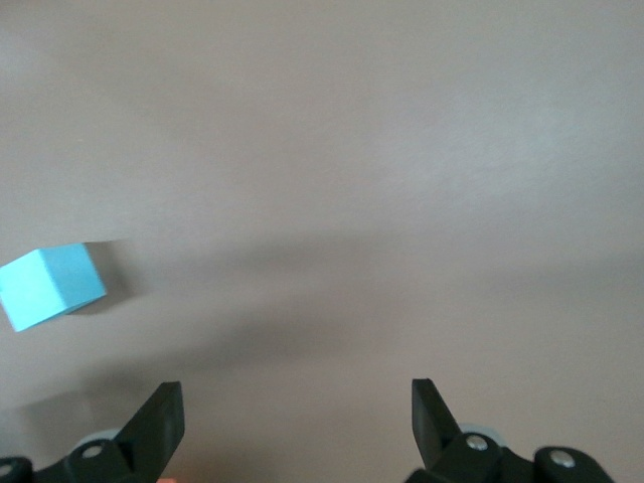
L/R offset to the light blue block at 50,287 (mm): 240 left
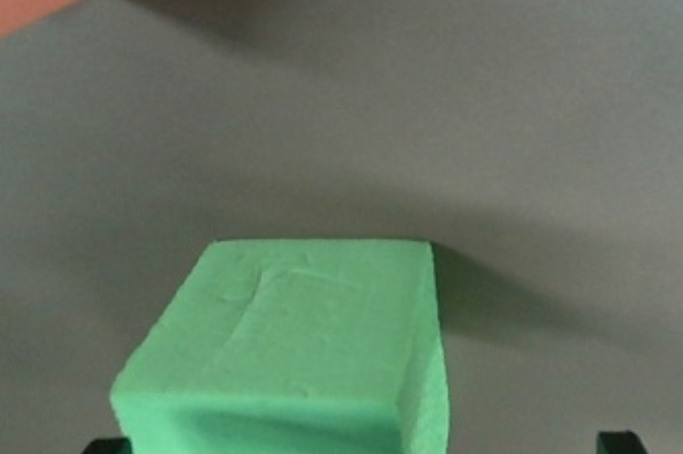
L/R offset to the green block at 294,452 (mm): 14 left
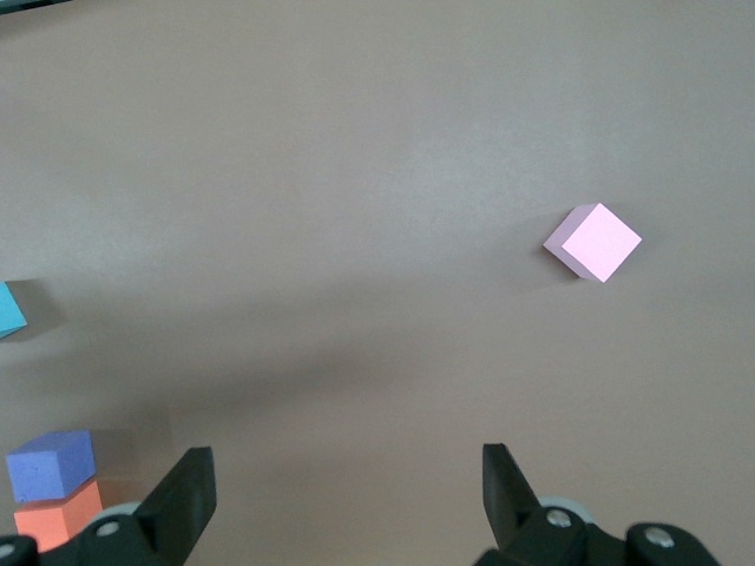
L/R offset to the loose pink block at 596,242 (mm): 237 right
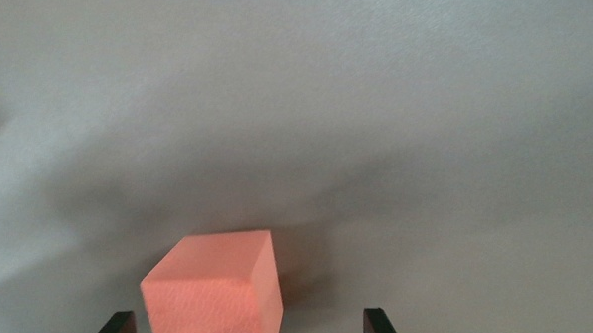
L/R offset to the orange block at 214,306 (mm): 20 left
